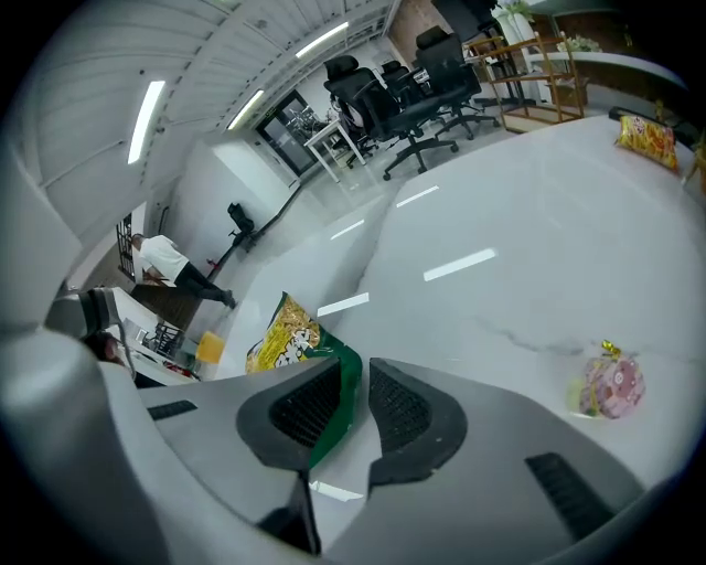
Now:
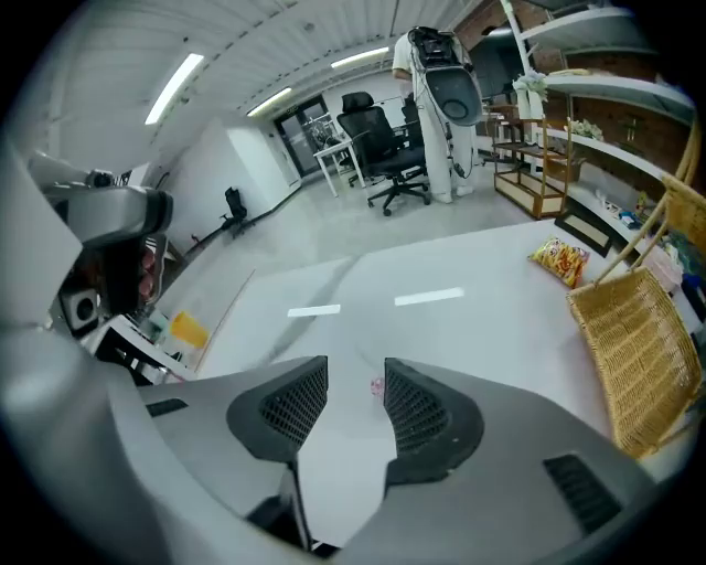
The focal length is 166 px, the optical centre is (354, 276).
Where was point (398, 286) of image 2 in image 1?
[492, 196]
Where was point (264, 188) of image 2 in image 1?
[264, 196]
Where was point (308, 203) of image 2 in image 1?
[311, 199]
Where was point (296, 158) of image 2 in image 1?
[288, 159]
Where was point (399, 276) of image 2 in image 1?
[483, 185]
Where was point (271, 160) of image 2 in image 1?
[264, 167]
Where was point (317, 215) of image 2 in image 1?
[323, 205]
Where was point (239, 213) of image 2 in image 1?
[247, 226]
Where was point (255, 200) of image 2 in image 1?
[258, 209]
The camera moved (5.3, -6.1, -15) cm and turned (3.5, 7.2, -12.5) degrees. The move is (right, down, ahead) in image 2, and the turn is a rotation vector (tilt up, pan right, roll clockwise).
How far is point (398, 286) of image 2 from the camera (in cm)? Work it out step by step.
Same point in image 1: (492, 196)
Lens distortion: too large to triangulate
Estimated depth ~ 30.2 cm
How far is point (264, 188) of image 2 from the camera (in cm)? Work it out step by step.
Same point in image 1: (264, 196)
Lens distortion: too large to triangulate
Estimated depth ~ 362.9 cm
